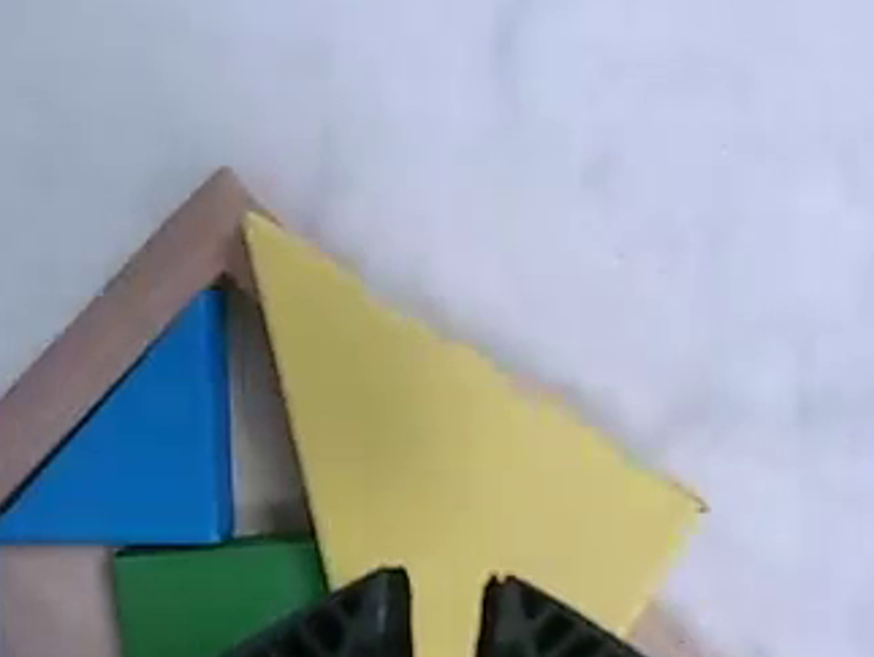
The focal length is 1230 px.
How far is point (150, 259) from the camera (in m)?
0.18
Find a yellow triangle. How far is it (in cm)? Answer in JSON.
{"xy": [451, 441], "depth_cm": 16.9}
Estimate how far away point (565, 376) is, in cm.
17.4
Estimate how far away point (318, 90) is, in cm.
17.3
